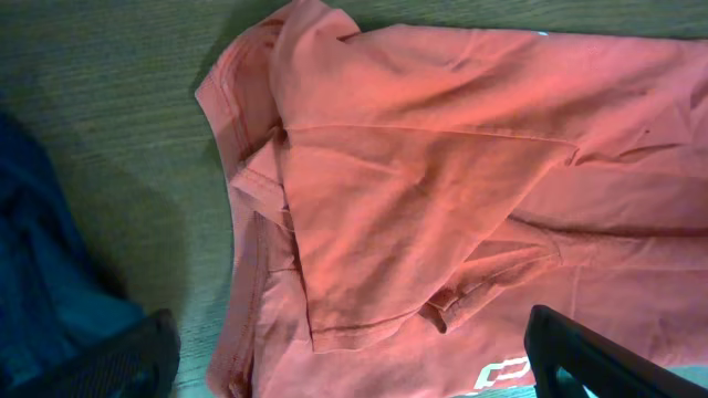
In the frame, the cloth at (466, 165) relative to the navy garment at (62, 314) is on the right.
The vertical direction in the picture that takes the navy garment at (62, 314) to the cloth at (466, 165) is up.
